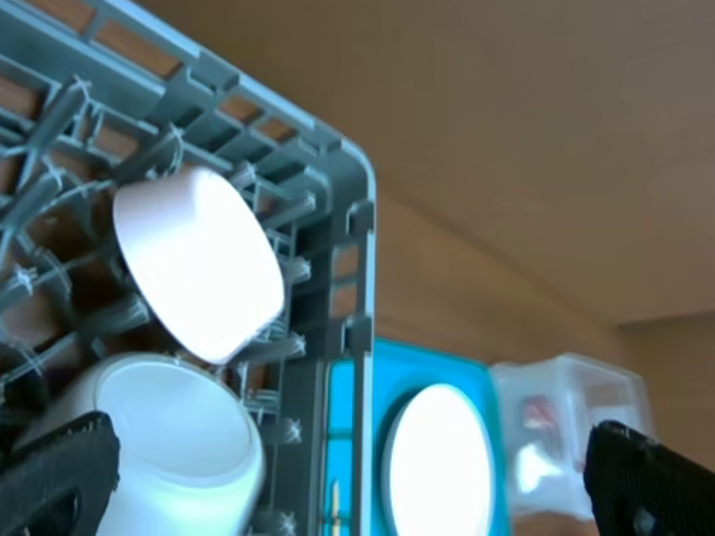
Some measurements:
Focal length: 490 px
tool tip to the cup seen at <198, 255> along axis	0.157 metres
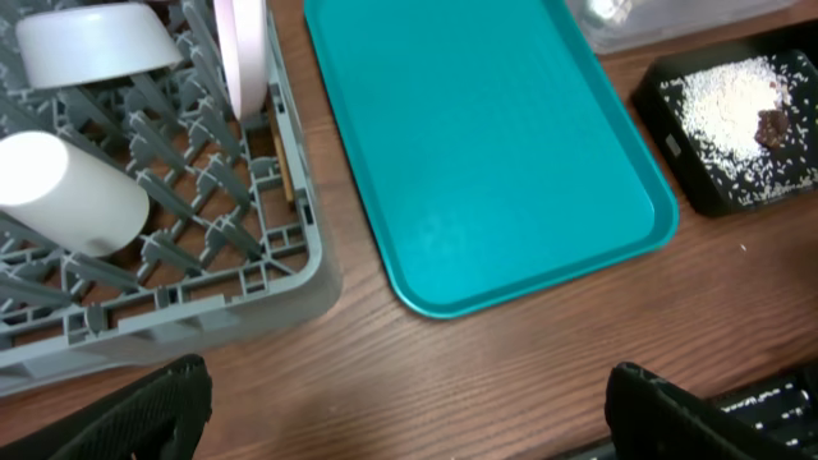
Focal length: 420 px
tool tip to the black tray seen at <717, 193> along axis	0.305 metres
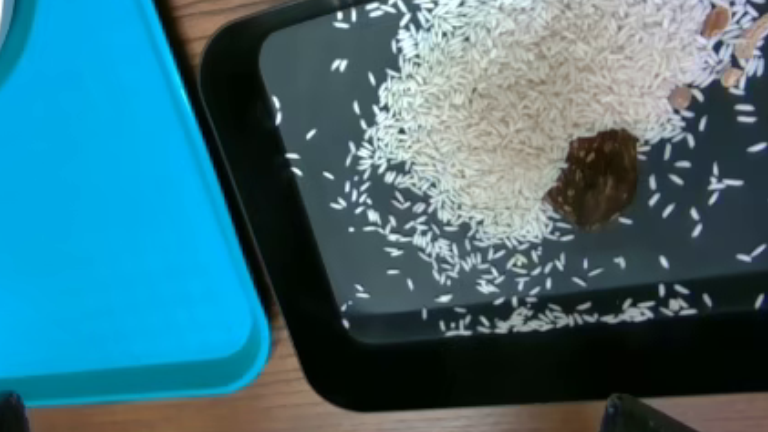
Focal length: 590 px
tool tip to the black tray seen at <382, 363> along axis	0.171 metres
